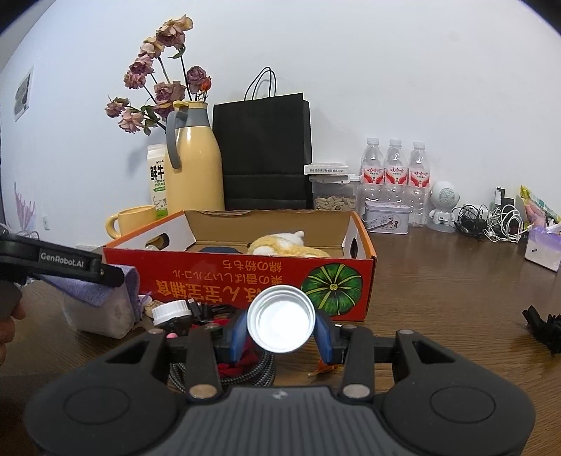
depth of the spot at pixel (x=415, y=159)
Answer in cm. It's about 58.3 cm away.
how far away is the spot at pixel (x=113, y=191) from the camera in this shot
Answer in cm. 89.9 cm, roughly.
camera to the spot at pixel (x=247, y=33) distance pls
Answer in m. Depth: 0.583 m.
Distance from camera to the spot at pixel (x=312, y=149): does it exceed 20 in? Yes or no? yes
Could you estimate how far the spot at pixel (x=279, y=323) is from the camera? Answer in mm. The camera is 139 mm from the spot at pixel (x=279, y=323).
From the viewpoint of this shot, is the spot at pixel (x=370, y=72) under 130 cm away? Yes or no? yes
